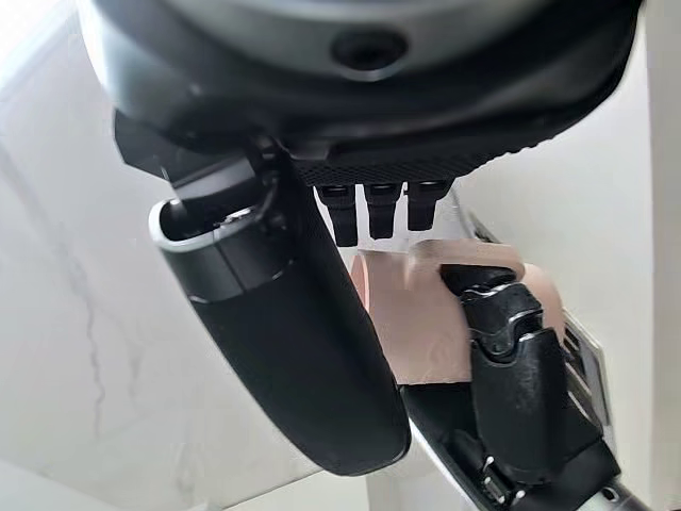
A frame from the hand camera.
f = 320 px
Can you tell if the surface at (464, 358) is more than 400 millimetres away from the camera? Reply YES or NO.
NO

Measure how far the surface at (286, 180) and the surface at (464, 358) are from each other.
Around 162 millimetres

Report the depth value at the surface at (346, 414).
Around 76 millimetres

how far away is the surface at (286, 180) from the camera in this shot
Around 62 millimetres

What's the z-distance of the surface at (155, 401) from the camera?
Around 731 millimetres

